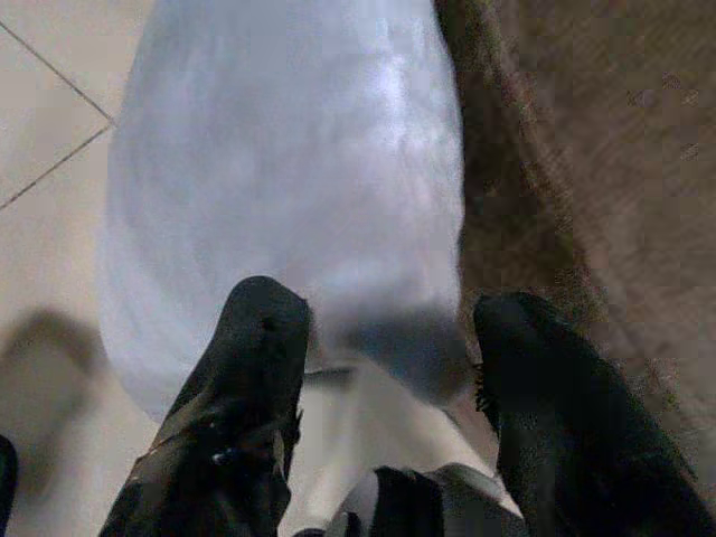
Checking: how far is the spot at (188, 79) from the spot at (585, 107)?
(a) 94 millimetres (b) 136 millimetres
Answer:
(b)
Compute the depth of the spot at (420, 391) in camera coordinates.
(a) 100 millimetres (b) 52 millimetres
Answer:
(a)
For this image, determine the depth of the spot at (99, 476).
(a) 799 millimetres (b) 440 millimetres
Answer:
(b)
